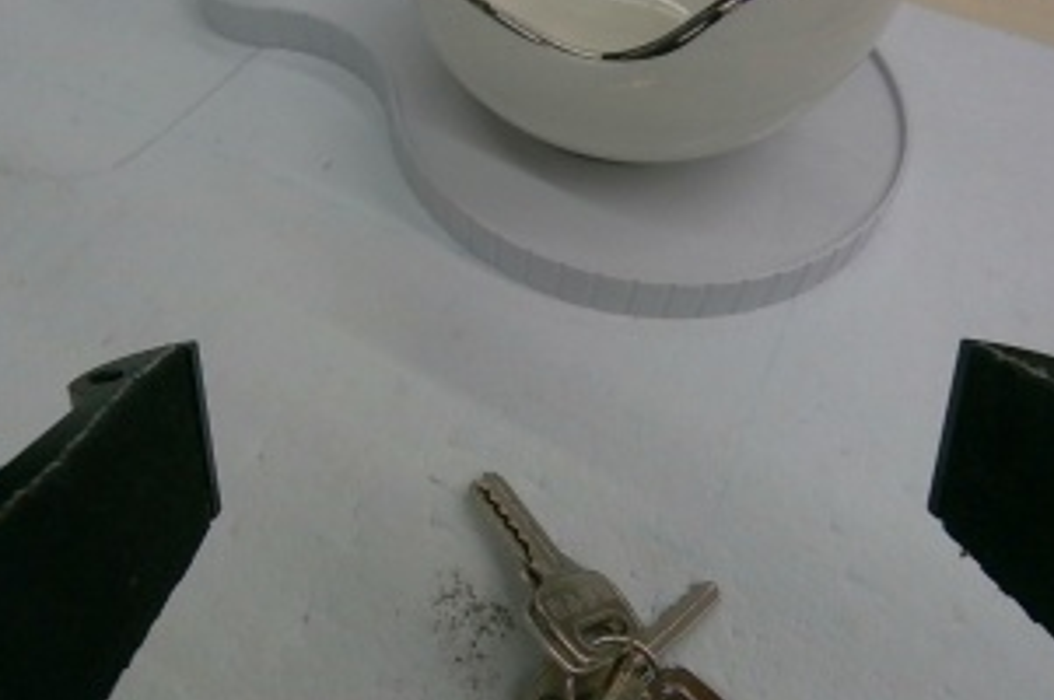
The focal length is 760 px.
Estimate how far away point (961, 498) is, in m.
0.089
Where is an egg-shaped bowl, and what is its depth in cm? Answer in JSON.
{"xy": [688, 47], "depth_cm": 16.3}
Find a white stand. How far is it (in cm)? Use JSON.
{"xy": [705, 239], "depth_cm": 21.8}
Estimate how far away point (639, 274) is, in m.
0.210
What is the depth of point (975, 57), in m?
0.290
